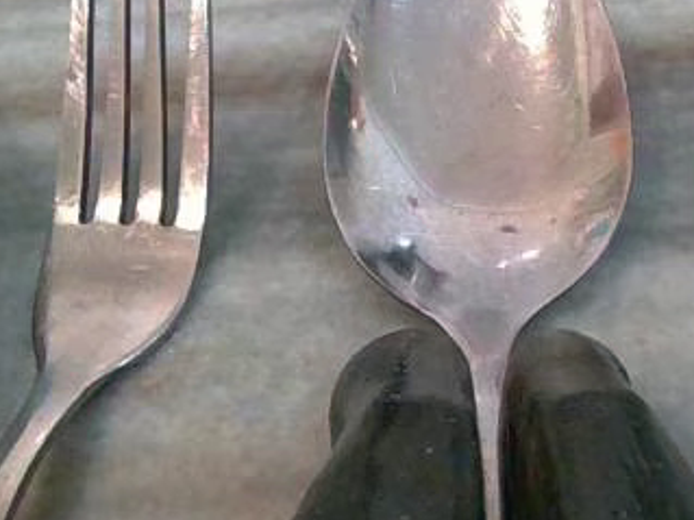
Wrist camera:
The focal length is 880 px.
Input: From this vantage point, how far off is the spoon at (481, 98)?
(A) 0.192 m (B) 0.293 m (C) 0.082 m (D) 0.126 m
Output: D
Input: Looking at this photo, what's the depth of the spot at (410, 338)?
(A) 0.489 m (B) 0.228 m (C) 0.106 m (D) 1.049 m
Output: C
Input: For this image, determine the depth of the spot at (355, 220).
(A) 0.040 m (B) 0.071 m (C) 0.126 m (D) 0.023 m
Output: C
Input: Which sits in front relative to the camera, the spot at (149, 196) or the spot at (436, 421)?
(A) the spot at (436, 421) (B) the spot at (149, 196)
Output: A
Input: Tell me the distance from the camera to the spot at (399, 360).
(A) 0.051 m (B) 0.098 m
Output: B
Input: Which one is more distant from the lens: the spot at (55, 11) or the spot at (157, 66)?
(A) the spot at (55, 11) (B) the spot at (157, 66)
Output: A
